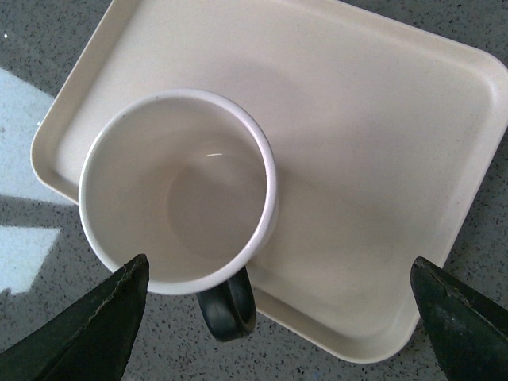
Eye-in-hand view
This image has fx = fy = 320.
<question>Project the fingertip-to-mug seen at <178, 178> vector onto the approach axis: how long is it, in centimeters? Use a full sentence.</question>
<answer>Along the tool axis, the mug seen at <178, 178> sits beyond the tool tip by 13.1 cm.</answer>
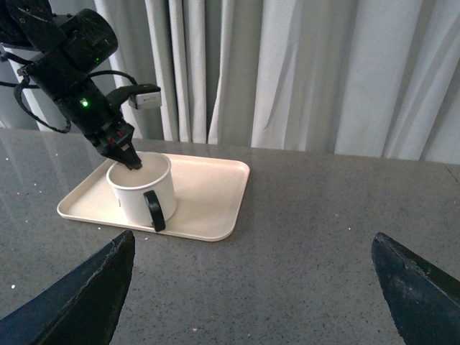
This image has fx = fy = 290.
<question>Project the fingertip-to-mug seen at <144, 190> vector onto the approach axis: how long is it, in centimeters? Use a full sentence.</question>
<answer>Along the tool axis, the mug seen at <144, 190> sits beyond the tool tip by 26.3 cm.</answer>
